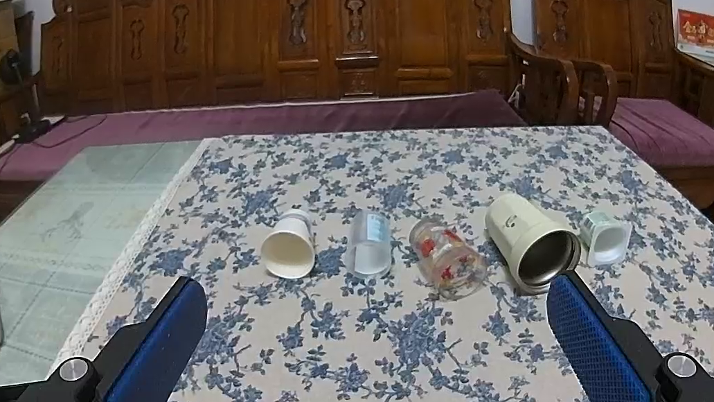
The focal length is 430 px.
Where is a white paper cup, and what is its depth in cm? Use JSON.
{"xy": [288, 254], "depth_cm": 52.5}
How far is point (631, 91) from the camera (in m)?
1.564
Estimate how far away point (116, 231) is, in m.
0.623
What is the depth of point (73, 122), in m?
1.467
